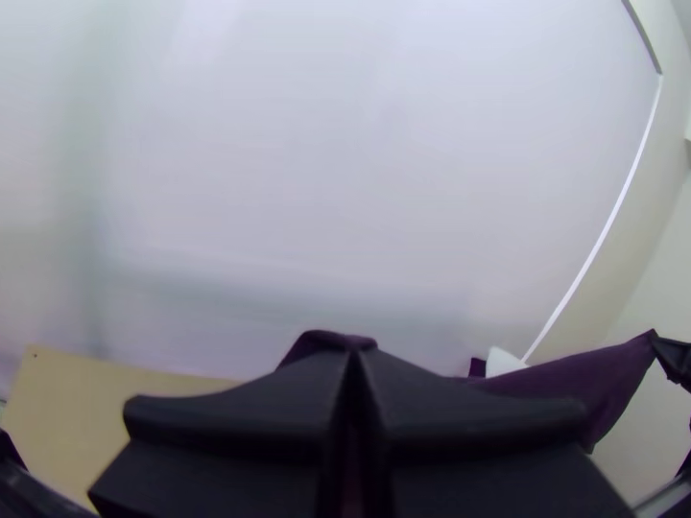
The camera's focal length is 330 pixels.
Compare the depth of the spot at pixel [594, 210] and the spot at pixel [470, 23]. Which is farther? the spot at pixel [594, 210]
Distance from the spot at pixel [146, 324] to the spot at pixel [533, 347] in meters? 1.235 metres
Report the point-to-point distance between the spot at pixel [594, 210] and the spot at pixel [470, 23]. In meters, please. 0.726 metres
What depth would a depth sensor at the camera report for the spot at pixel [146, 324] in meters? 0.547 metres
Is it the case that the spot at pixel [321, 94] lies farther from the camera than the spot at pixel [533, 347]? no
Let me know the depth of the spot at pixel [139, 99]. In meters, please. 0.358 metres
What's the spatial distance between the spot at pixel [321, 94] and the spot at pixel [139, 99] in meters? 0.267 metres
